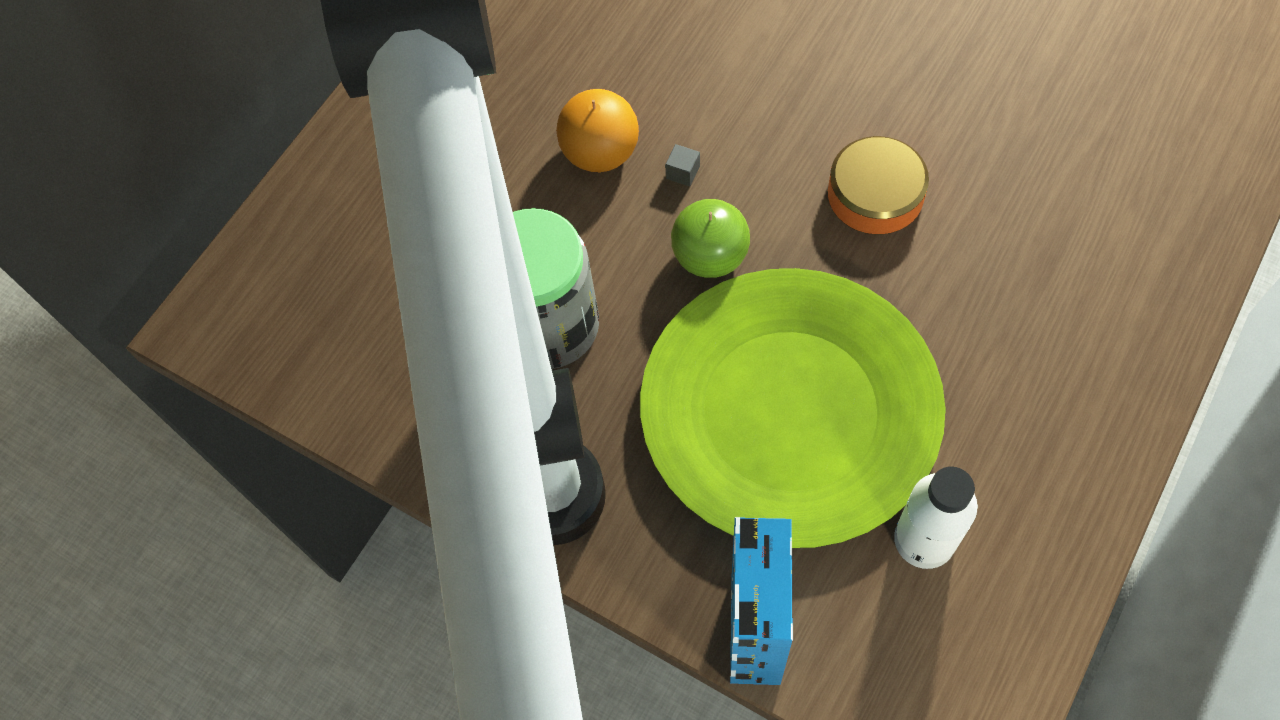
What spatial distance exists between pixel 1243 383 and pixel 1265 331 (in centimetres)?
9.1

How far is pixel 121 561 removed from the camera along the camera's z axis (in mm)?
1897

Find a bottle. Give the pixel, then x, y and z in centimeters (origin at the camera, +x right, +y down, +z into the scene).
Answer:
(936, 518), at (21.0, 11.2, 87.8)

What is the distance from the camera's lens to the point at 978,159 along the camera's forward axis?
1.120 m

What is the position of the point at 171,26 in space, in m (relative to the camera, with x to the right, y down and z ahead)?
(-0.388, -0.276, 1.028)

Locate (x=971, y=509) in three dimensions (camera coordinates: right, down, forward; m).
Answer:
(0.235, 0.106, 0.882)

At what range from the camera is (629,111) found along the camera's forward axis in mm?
1096

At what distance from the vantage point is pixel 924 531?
89.4 cm

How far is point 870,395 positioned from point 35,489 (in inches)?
58.38

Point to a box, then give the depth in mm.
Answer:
(761, 600), 804 mm

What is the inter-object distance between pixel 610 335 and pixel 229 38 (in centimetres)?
43.0

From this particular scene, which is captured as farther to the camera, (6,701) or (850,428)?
(6,701)

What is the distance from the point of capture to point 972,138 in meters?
1.130

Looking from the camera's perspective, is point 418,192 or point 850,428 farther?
point 850,428

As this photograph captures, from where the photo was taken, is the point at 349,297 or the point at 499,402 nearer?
the point at 499,402

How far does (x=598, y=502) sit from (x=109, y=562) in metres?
1.227

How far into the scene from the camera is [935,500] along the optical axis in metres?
0.862

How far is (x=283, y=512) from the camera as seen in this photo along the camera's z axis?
159.8 centimetres

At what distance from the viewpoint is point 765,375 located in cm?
103.7
